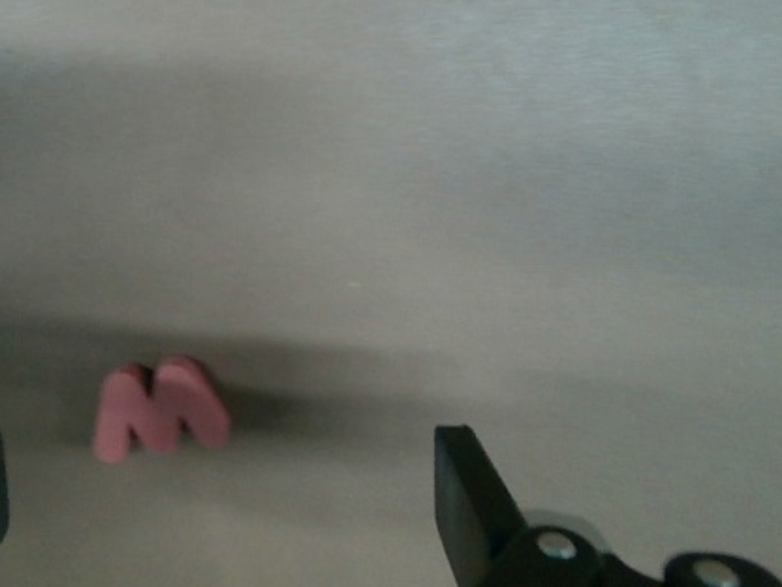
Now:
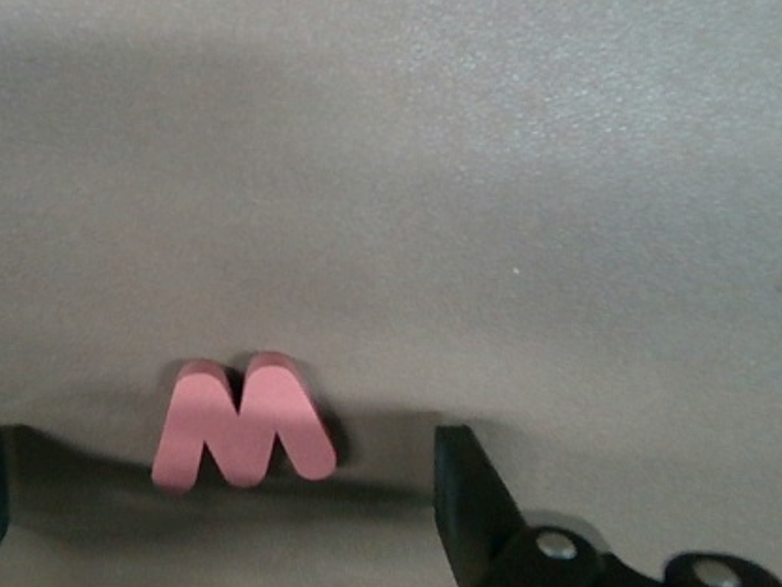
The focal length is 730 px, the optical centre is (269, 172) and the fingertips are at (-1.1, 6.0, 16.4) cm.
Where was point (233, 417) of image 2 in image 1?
[148, 405]
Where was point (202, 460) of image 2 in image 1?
[128, 436]
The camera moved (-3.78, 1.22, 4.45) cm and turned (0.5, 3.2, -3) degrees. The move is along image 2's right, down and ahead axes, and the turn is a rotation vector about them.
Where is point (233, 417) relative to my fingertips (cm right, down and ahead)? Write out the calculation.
Match in image 1: (148, 405)
Lens distortion: small
Without the rotation = (148, 405) rotated by (-0.5, -3.2, 3) degrees = (93, 407)
Parallax in x = 93 - 233 = -140 px
Pixels from centre = 93 - 269 = -176 px
Depth = (focal length * move right - pixels from centre * move ahead) / parallax = (730 * (-3.78) - (-176) * 4.45) / (-140) = (-2759.4 - (-783.2)) / (-140) = -1976.2 / (-140) = 14.1 cm
Right of the camera = (x - centre x) * depth / focal length = (233 - 269) * 14.1 / 730 = -0.7 cm
Down from the camera = (y - centre y) * depth / focal length = (417 - 172) * 14.1 / 730 = 4.7 cm
Offset = (right, down, depth) - fingertips = (-0.7, 4.7, 14.1) - (-1.1, 6.0, 16.4) = (0.4, -1.3, -2.3) cm
Is that point where the fingertips would close? maybe
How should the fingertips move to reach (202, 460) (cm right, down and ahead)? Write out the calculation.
Match in image 1: (128, 436)
Lens distortion: small
Without the rotation = (128, 436) rotated by (-0.5, -3.2, 3) degrees = (71, 438)
Parallax in x = 71 - 202 = -131 px
Pixels from centre = 71 - 269 = -198 px
Depth = (focal length * move right - pixels from centre * move ahead) / parallax = (730 * (-3.78) - (-198) * 4.45) / (-131) = (-2759.4 - (-881.1)) / (-131) = -1878.3 / (-131) = 14.3 cm
Right of the camera = (x - centre x) * depth / focal length = (202 - 269) * 14.3 / 730 = -1.3 cm
Down from the camera = (y - centre y) * depth / focal length = (460 - 172) * 14.3 / 730 = 5.6 cm
Offset = (right, down, depth) - fingertips = (-1.3, 5.6, 14.3) - (-1.1, 6.0, 16.4) = (-0.2, -0.4, -2.1) cm
Is that point where the fingertips would close? yes
